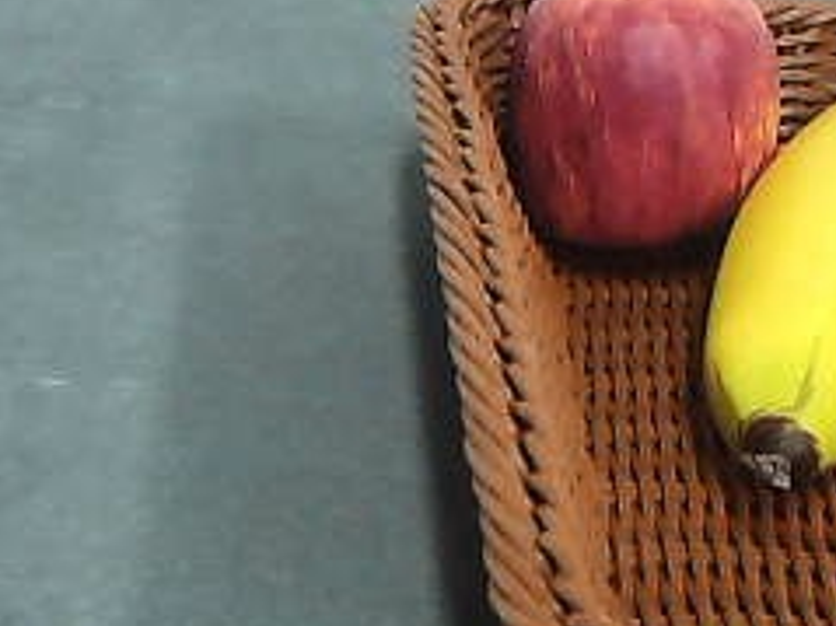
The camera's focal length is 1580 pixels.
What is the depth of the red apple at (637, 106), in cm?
39.2
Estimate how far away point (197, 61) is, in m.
0.525
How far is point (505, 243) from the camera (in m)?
0.317
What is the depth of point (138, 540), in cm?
31.7
